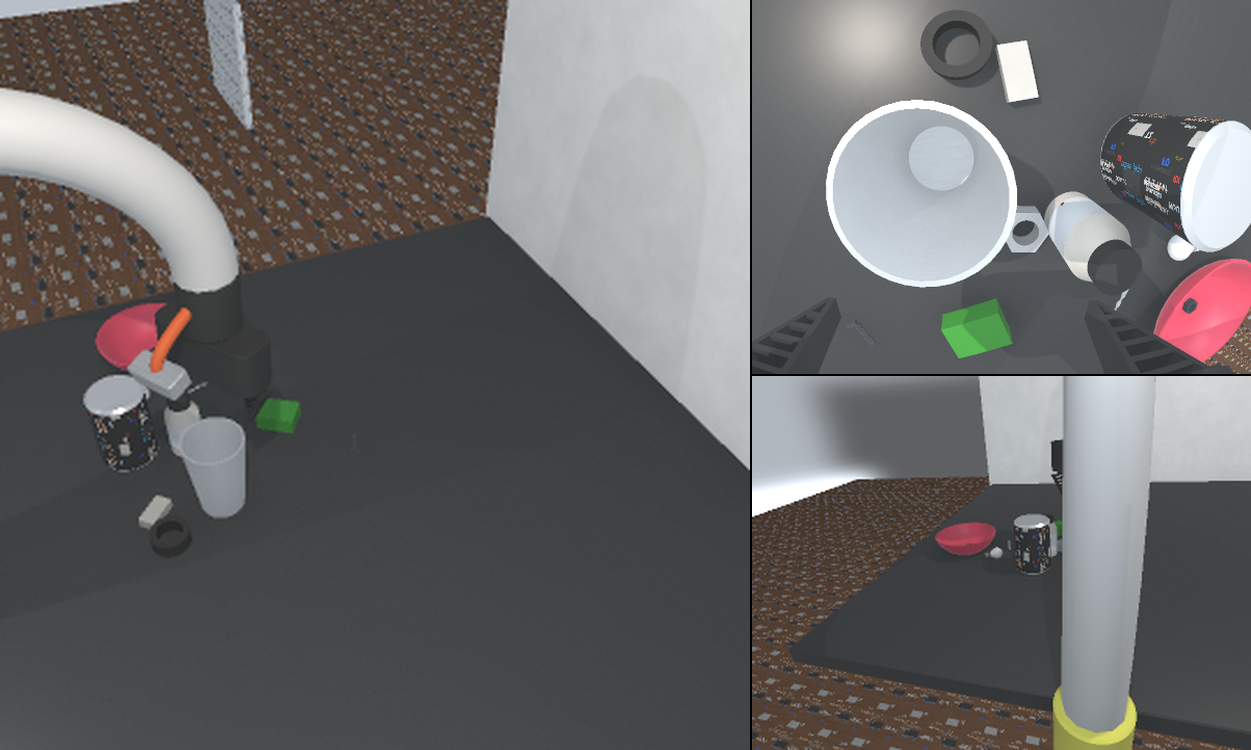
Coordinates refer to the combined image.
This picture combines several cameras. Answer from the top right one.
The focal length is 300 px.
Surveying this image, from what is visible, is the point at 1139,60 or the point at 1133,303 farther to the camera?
the point at 1133,303

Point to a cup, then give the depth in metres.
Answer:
(921, 193), 0.204 metres

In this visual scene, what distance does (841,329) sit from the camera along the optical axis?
24.9 centimetres

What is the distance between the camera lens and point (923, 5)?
0.617ft

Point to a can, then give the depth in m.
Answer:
(1186, 174), 0.127 m

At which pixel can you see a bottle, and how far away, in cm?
[1093, 243], 16.6 cm

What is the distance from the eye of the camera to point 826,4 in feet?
0.578

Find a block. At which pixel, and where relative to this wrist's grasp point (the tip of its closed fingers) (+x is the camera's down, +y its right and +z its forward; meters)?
(1016,71), offset (-0.127, 0.025, 0.095)

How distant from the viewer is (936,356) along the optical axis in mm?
266

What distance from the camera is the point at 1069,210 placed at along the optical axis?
8.04 inches

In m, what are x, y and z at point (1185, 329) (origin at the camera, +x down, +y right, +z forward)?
(0.174, 0.231, 0.293)

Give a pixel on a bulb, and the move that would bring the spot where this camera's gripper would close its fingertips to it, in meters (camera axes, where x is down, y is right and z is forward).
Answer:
[1179, 248], offset (0.009, 0.179, 0.138)

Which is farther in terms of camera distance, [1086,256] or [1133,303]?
[1133,303]

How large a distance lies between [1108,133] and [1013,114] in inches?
2.98

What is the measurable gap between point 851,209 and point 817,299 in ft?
0.618

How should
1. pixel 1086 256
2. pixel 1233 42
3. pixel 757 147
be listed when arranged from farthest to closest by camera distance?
pixel 1233 42, pixel 757 147, pixel 1086 256

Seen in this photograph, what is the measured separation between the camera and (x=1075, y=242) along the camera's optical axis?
0.175 metres

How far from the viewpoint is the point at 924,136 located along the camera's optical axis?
20.9cm

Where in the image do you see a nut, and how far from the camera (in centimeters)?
[1033,236], 23.3 centimeters

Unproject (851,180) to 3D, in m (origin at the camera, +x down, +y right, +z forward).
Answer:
(-0.003, -0.067, 0.122)

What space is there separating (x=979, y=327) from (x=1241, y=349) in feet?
8.836

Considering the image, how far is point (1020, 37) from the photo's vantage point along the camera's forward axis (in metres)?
0.202

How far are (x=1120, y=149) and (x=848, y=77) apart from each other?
20.6 cm
